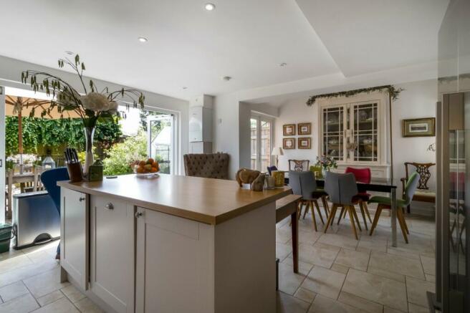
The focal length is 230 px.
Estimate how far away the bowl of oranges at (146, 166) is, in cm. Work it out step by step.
Edges: (133, 168), (159, 165)
Physical size ≈ 28.5 cm
Size in pixels = √((159 - 133)² + (168 - 165)²) = 26 px
Distance from the camera = focal length × physical size / size in pixels = 230 × 28.5 / 26 = 252.1 cm
